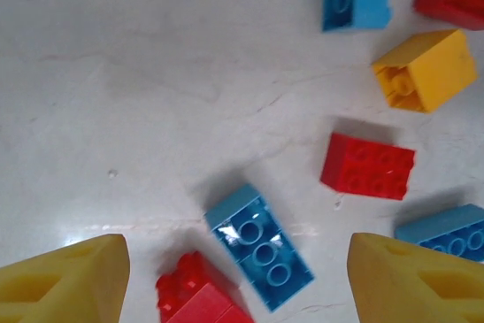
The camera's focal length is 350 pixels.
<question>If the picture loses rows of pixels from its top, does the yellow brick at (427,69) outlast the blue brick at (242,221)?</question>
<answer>no</answer>
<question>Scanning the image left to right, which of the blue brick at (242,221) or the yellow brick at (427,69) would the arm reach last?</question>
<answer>the yellow brick</answer>
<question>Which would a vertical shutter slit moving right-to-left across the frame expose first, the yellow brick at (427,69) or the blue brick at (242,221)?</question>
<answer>the yellow brick</answer>
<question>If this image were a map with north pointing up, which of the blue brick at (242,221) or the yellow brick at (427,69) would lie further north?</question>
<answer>the yellow brick</answer>
